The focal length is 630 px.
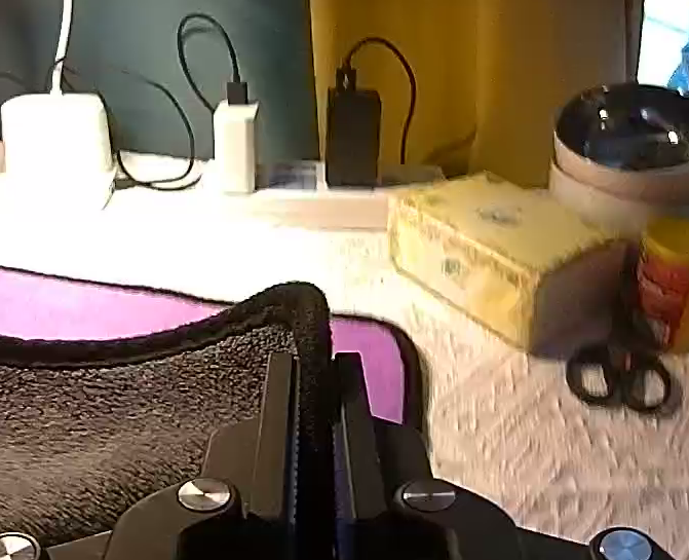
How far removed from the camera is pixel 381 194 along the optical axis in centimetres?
45.4

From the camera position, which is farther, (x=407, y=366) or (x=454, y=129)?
(x=454, y=129)

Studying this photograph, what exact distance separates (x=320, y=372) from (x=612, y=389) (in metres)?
0.232

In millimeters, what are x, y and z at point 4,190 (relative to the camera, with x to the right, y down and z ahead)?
(-283, -69, 469)

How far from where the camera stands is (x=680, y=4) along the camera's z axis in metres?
1.974

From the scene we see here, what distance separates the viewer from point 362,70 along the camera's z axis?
461mm

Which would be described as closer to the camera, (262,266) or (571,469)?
(571,469)

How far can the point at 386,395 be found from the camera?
11.63 inches

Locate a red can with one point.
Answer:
[679,283]

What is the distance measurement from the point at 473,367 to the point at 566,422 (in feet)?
0.194

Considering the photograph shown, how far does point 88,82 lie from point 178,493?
49.1cm

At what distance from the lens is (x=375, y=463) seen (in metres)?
0.091

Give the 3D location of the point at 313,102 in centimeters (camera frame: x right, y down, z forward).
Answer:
(-2.5, -14.8, 51.3)

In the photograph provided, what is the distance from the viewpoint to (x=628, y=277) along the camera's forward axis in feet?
1.147

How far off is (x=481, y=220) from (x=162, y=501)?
304 millimetres

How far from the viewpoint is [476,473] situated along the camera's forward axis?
0.847 ft

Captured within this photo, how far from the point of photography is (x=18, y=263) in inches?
14.93

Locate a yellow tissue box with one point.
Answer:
(484,252)

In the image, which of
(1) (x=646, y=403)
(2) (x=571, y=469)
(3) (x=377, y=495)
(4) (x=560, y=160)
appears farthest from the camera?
(4) (x=560, y=160)
